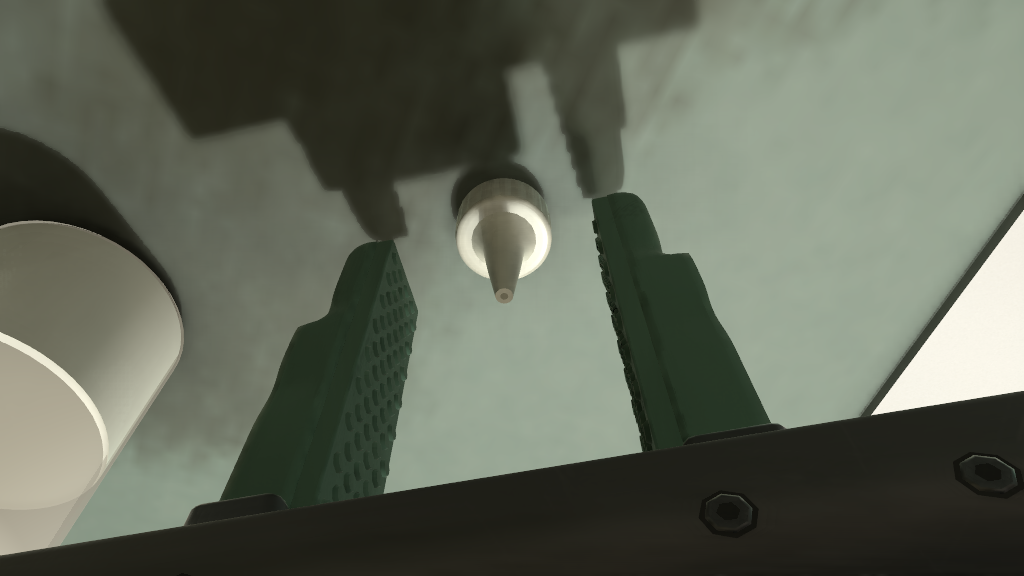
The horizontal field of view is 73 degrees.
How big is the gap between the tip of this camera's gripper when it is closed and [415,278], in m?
0.034

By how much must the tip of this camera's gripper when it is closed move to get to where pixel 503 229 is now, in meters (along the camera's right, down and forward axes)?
(0.001, -0.006, 0.002)

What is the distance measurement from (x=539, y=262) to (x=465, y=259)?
0.018 meters

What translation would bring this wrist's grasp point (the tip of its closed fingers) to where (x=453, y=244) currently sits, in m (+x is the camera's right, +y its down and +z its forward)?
(-0.012, -0.004, 0.020)

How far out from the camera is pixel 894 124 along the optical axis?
0.158 meters

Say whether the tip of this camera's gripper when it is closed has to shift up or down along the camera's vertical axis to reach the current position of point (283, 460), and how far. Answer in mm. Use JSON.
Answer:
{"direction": "down", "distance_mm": 30}

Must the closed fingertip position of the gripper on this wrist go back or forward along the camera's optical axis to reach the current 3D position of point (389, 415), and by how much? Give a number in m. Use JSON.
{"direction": "back", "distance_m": 0.029}

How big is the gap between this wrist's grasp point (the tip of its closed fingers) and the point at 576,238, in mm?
28

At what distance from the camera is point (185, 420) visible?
0.202 meters

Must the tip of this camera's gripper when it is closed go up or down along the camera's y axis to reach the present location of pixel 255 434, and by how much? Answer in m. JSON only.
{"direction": "down", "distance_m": 0.028}

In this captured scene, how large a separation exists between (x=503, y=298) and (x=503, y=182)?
0.111ft

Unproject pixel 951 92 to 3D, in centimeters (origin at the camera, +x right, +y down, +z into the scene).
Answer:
(9.9, -4.4, 15.4)

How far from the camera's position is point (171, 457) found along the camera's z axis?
0.210m

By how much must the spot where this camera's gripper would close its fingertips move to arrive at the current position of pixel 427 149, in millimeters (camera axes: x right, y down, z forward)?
(-17, -25, 7)

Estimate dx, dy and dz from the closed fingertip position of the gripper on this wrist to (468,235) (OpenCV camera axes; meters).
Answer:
(-0.008, -0.005, 0.007)

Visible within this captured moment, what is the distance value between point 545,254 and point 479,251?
16 mm

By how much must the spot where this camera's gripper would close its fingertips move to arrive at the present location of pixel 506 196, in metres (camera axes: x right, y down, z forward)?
(0.001, -0.014, 0.002)

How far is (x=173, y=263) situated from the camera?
0.174 metres

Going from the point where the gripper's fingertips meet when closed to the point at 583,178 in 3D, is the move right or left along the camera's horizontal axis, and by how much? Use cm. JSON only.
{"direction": "right", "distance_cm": 2.0}

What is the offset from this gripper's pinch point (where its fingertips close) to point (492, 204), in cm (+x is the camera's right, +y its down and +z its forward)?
(-0.2, -1.2, 0.3)
